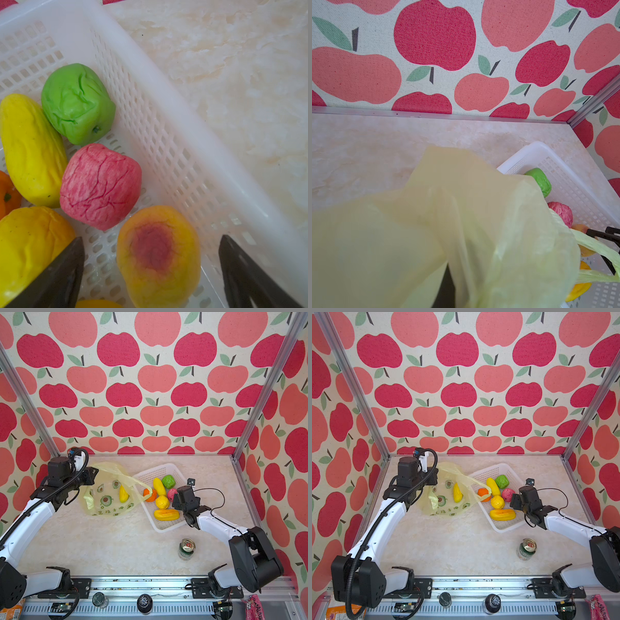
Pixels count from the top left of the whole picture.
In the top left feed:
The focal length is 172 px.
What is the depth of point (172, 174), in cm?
14.1
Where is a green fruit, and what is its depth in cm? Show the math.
Pixel: (77, 102)
Edges: (51, 123), (104, 85)
Span in pixels = √((104 − 51)² + (123 − 85)²) = 65 px
Real span ≈ 6.3 cm
Distance from the camera = focal length × real span ÷ span in pixels = 172 × 6.3 ÷ 65 = 16.7 cm
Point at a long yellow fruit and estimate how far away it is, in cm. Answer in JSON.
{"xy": [30, 148], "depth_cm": 15.6}
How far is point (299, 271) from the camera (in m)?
0.070
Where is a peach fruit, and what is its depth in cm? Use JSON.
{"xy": [158, 253], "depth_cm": 10.9}
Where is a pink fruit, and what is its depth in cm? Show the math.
Pixel: (100, 186)
Edges: (65, 171), (135, 203)
Span in pixels = √((135 − 65)² + (203 − 171)²) = 77 px
Real span ≈ 6.3 cm
Distance from the camera = focal length × real span ÷ span in pixels = 172 × 6.3 ÷ 77 = 14.1 cm
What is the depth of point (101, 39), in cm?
14.8
